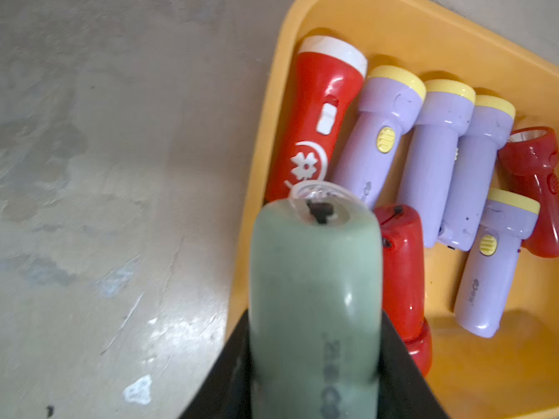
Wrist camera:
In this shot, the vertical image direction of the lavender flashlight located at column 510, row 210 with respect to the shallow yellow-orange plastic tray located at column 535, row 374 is up.
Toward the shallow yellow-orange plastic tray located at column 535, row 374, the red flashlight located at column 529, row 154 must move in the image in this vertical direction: down.
